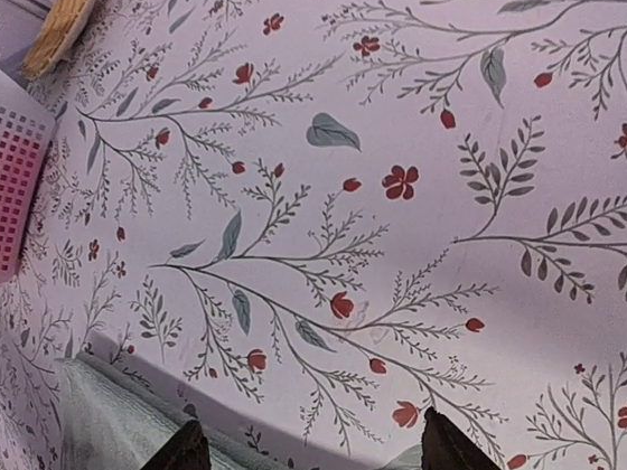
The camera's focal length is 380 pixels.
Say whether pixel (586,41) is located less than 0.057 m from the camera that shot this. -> Nope.
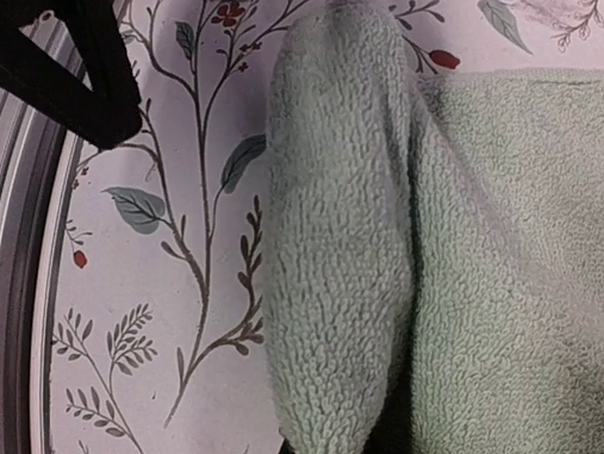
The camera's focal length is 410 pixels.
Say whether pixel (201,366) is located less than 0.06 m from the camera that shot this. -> Nope.
